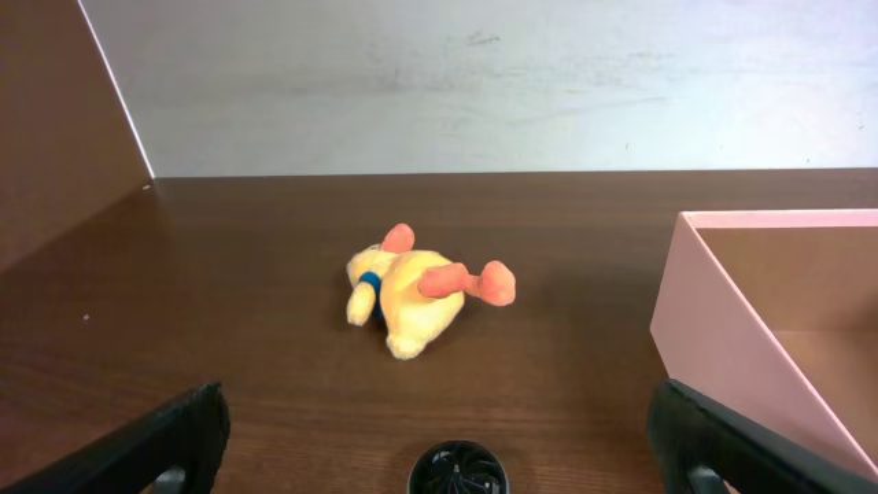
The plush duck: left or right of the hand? Left.
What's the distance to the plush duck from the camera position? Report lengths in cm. 31.9 cm.
